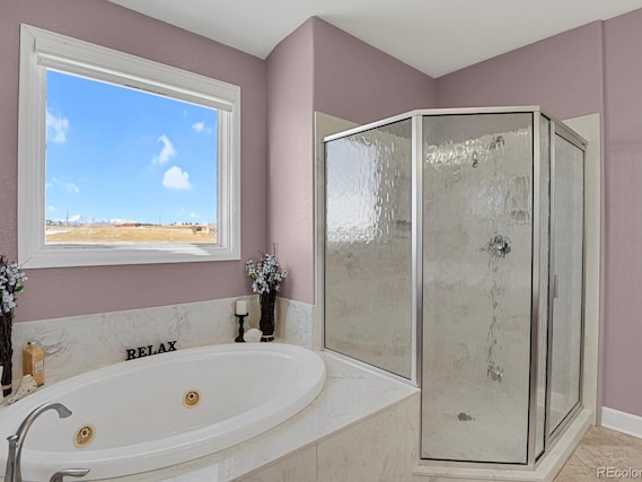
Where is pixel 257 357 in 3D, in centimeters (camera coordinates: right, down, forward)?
(-37, 67, 202)

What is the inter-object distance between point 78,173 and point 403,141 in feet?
5.67

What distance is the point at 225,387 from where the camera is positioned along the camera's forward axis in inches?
76.6

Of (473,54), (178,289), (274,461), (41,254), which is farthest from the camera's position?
(473,54)

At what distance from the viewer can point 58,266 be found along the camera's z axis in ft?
5.57

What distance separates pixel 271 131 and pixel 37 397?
6.29 feet

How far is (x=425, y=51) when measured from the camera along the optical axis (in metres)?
2.51

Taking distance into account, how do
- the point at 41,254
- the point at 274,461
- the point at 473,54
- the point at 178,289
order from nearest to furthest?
1. the point at 274,461
2. the point at 41,254
3. the point at 178,289
4. the point at 473,54

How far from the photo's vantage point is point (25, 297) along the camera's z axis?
1622mm

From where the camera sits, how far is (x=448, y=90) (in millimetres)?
2888

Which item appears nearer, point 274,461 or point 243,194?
point 274,461

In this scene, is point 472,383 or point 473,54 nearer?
point 472,383

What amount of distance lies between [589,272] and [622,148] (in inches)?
29.2

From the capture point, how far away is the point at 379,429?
4.79ft

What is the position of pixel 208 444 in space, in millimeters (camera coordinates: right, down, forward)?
(-362, 650, 1109)

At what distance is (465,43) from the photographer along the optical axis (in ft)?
7.89

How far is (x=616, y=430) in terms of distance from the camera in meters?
2.10

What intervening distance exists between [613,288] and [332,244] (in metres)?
1.67

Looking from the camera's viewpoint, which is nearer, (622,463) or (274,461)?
(274,461)

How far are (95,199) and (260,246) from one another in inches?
40.4

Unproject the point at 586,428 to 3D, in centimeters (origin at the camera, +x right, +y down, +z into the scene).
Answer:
(152, 108, 207)

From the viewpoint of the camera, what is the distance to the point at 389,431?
59.1 inches

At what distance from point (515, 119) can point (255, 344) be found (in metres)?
1.80
